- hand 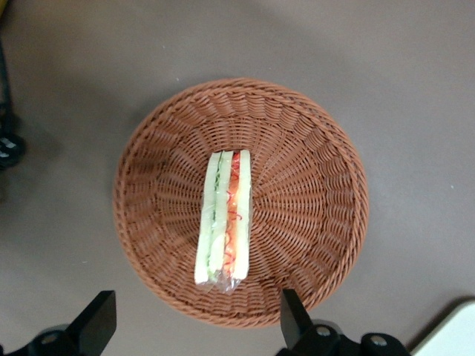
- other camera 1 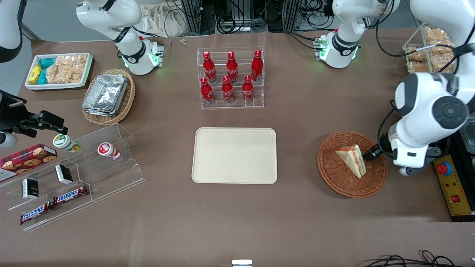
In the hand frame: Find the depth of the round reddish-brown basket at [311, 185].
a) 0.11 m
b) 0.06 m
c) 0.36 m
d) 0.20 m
c
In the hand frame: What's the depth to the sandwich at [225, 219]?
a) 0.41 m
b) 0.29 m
b
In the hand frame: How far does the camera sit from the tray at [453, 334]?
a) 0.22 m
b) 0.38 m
b
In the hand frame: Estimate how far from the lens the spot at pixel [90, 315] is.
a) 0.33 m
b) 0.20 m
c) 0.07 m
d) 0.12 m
d
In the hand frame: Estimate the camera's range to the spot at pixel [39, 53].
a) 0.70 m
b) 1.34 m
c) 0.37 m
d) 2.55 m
c
